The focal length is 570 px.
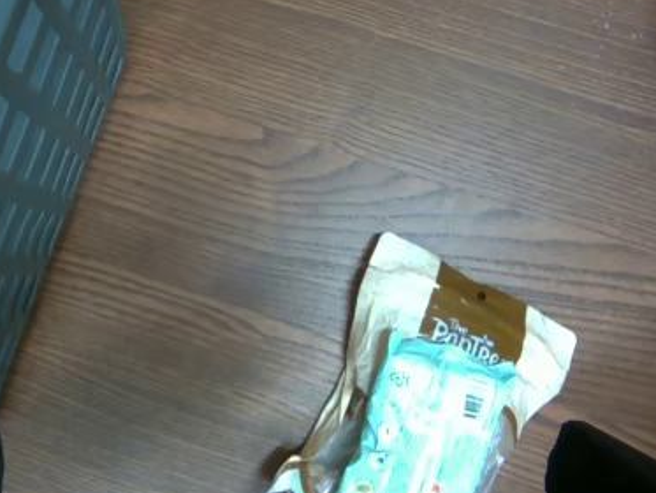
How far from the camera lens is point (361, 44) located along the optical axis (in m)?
0.409

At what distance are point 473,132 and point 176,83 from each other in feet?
0.694

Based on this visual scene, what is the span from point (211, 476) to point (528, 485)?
0.216 m

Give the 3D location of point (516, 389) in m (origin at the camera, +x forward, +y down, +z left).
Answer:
(0.374, 0.090, -0.117)

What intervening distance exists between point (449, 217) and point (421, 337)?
9.2cm

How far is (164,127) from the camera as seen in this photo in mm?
388

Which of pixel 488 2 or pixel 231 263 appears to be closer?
pixel 231 263

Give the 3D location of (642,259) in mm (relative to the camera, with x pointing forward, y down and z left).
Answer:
(424, 9, -219)

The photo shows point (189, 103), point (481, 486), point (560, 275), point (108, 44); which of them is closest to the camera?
point (108, 44)

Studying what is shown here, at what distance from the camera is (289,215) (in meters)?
0.396

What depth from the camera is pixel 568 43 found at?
42.7 centimetres

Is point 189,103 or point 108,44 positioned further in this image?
point 189,103

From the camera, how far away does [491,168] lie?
415 millimetres

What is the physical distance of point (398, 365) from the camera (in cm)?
34.6

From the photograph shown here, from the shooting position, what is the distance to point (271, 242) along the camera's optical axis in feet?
1.290

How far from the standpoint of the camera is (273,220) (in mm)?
394

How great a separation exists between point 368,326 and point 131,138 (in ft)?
0.676

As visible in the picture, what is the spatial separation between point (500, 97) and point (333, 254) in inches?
6.41

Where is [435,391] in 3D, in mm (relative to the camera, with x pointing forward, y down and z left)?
(346, 86, -62)

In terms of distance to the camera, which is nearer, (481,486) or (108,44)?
(108,44)

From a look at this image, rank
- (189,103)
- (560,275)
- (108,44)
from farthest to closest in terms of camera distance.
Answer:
(560,275)
(189,103)
(108,44)

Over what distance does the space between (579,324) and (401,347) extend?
144 millimetres

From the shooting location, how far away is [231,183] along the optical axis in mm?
392
